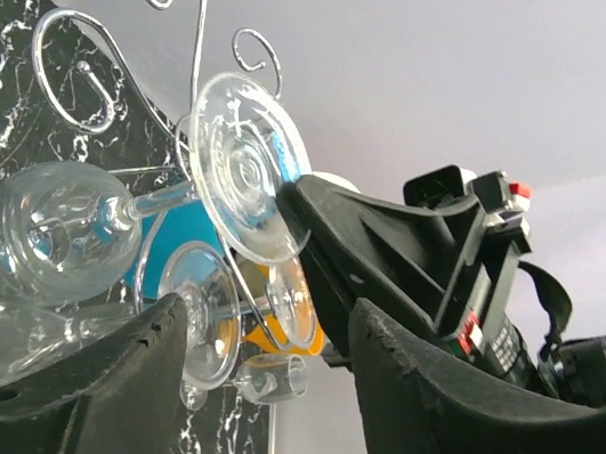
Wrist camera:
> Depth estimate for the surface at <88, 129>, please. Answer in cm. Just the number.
62.5
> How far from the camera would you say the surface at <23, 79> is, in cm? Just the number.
57.1
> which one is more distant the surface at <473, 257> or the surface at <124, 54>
surface at <124, 54>
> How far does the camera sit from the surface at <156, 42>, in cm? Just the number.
72.7
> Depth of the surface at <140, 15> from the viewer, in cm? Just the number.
69.0
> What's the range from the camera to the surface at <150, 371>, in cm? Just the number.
10.5
